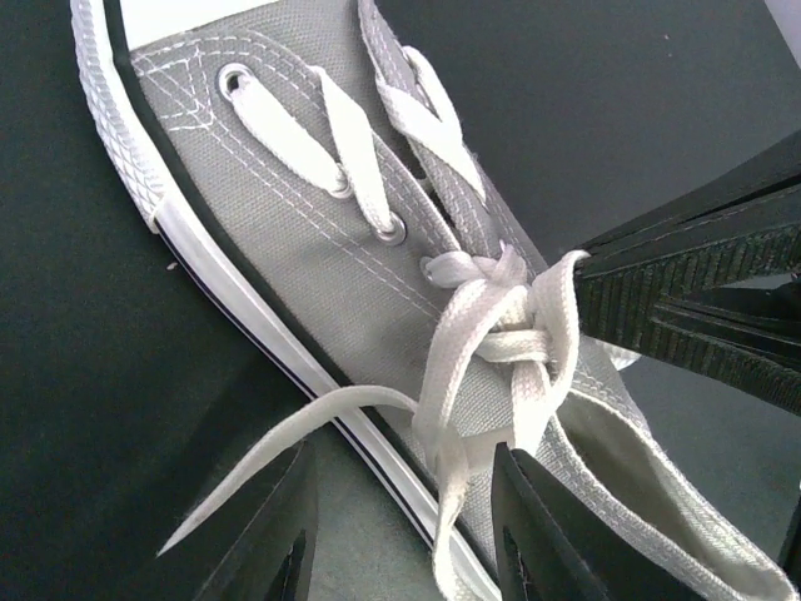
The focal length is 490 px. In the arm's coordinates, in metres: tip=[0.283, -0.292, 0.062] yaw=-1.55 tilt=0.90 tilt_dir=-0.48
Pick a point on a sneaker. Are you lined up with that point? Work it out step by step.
Sneaker: pixel (282, 140)
Going straight down, the gripper lands at: (304, 469)
Offset right in the picture ~ -0.026 m
Offset up in the picture ~ 0.075 m
Picture right, in the arm's axes = (cos(yaw), sin(yaw)) = (cos(-1.55), sin(-1.55)) = (0.021, -1.000)
Picture up, in the arm's axes = (-sin(yaw), cos(yaw)) = (1.000, 0.021)
Move = offset right * picture right + offset up * picture up = -0.026 * (0.021, -1.000) + 0.075 * (1.000, 0.021) = (0.074, 0.028) m
Target = tip + move = (0.283, -0.292) + (0.074, 0.028) = (0.357, -0.264) m
Distance to move = sqrt(0.074**2 + 0.028**2) = 0.079 m
Lined up (within 0.02 m)? 0.079 >= 0.02, so no
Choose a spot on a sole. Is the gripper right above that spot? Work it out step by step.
Sole: pixel (134, 153)
Going straight down, the gripper lands at: (304, 469)
Offset right in the picture ~ -0.057 m
Offset up in the picture ~ 0.072 m
Picture right, in the arm's axes = (cos(yaw), sin(yaw)) = (cos(-1.55), sin(-1.55)) = (0.021, -1.000)
Picture up, in the arm's axes = (-sin(yaw), cos(yaw)) = (1.000, 0.021)
Move = offset right * picture right + offset up * picture up = -0.057 * (0.021, -1.000) + 0.072 * (1.000, 0.021) = (0.071, 0.059) m
Target = tip + move = (0.283, -0.292) + (0.071, 0.059) = (0.354, -0.233) m
Distance to move = sqrt(0.071**2 + 0.059**2) = 0.092 m
Lined up (within 0.02 m)? 0.092 >= 0.02, so no
